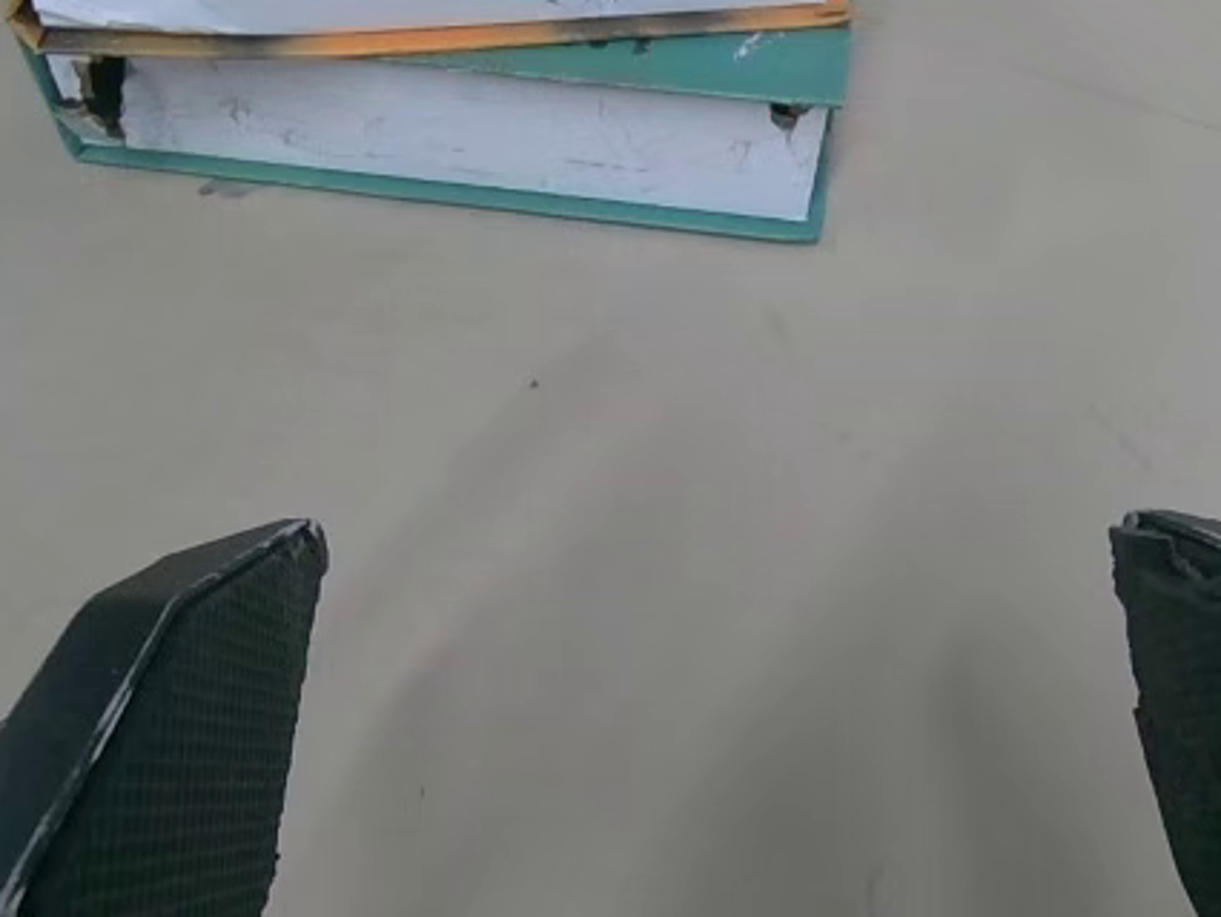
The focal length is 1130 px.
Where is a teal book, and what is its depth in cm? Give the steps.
Pixel: (697, 136)
Opposite edges: (79, 158), (829, 134)
Size in pixels = √((829 − 79)² + (158 − 134)²) = 750 px
Actual size ≈ 15.4 cm
Depth = focal length × actual size / size in pixels = 1130 × 15.4 / 750 = 23.2 cm
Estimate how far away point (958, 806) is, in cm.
13.9
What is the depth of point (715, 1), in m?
0.21
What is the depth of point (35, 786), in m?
0.06
